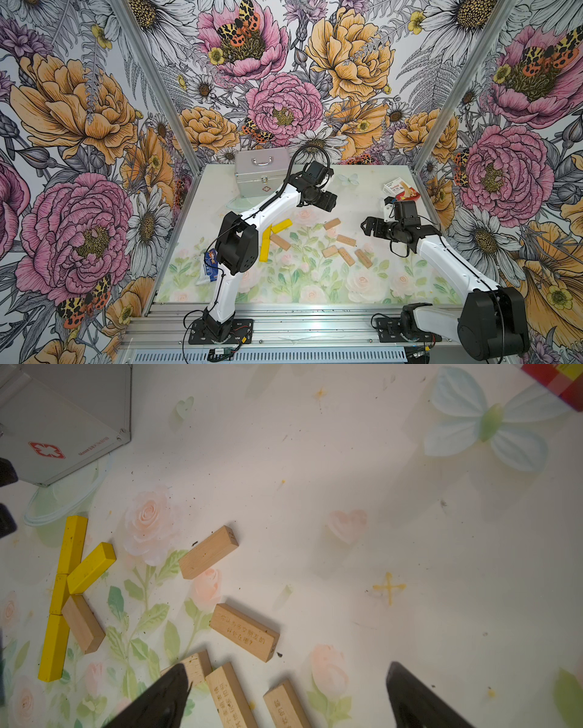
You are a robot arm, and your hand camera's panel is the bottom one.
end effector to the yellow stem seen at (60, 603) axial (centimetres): 19.1
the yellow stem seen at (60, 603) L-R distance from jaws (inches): left by 14.2
